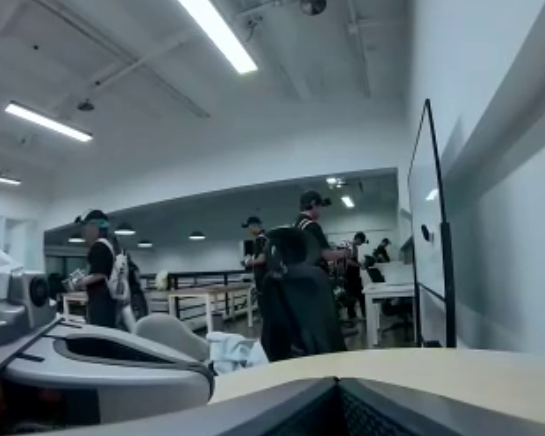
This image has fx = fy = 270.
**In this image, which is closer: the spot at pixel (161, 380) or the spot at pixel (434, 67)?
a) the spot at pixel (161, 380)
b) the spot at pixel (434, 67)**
a

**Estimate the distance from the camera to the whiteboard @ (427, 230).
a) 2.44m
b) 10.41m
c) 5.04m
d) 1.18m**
d

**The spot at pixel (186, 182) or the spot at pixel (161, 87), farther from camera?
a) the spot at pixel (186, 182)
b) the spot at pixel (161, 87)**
a

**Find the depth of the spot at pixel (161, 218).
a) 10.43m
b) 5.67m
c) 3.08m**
b

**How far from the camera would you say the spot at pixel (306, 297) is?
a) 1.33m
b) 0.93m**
b

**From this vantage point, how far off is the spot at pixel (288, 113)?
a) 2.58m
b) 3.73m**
b

